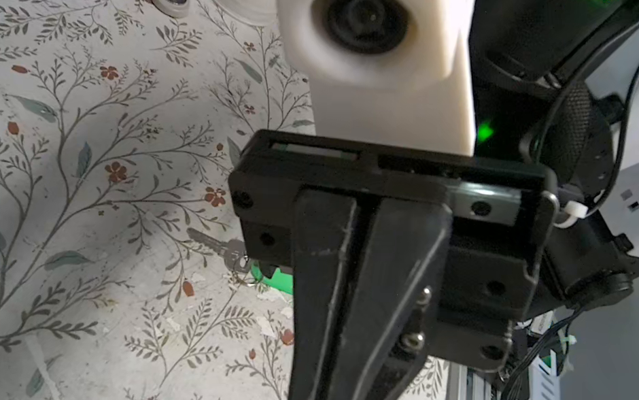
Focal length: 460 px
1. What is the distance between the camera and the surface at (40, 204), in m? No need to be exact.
Its depth is about 0.27 m.
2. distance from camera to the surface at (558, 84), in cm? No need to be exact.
20 cm or so.
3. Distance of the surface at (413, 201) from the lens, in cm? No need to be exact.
That's 14 cm.
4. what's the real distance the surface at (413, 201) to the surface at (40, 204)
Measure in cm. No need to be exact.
Roughly 24 cm.
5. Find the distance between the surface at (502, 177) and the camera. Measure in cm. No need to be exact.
14 cm.
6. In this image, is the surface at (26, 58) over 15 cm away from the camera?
yep
